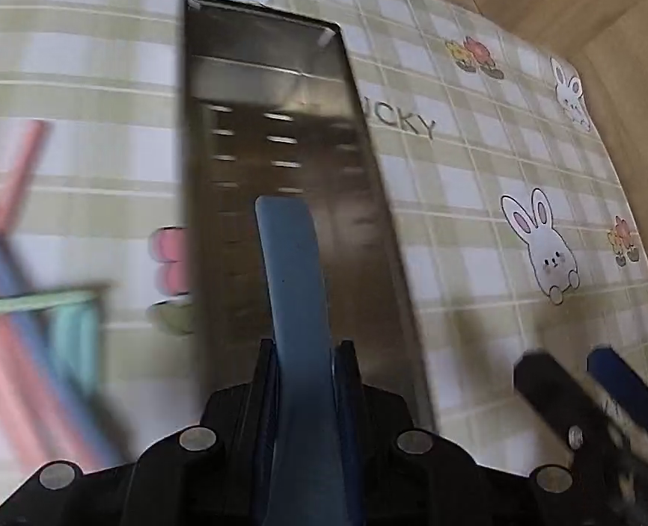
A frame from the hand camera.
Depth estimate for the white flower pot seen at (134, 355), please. I can't find the white flower pot in this picture.
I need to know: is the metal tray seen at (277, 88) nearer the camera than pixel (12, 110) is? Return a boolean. False
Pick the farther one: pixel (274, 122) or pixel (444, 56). It would be pixel (444, 56).
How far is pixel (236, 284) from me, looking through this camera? 20.6 cm, roughly.
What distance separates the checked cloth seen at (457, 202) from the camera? It's roughly 30.1 cm from the lens.
